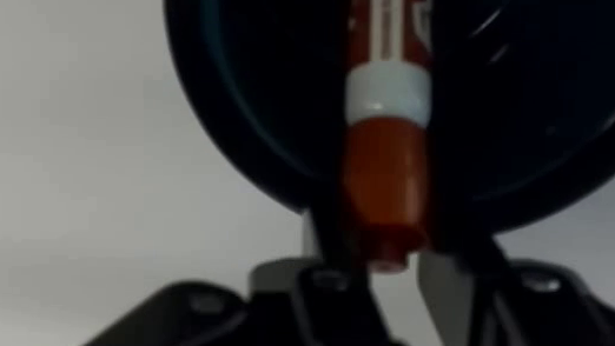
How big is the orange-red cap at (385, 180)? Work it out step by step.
True size ≈ 2.9 cm
Edge pixels: (385, 118), (385, 271)
Size in the image = 271 - 118 = 153 px
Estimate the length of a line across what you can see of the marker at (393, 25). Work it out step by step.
True size ≈ 1.6 cm
Edge pixels: (349, 24), (429, 26)
Size in the image = √((429 - 349)² + (26 - 24)²) = 80 px
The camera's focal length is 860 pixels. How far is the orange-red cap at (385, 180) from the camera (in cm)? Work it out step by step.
Distance = focal length × true size / size in the image = 860 × 2.9 / 153 = 16.3 cm
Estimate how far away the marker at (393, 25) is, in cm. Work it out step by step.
Distance = focal length × true size / size in the image = 860 × 1.6 / 80 = 17.2 cm
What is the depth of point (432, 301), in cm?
16.4
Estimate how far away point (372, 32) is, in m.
0.171
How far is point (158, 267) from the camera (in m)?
0.290
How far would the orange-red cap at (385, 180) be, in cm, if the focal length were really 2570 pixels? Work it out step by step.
Distance = focal length × true size / size in the image = 2570 × 2.9 / 153 = 48.7 cm
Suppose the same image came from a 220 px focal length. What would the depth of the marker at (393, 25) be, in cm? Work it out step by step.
Distance = focal length × true size / size in the image = 220 × 1.6 / 80 = 4.4 cm
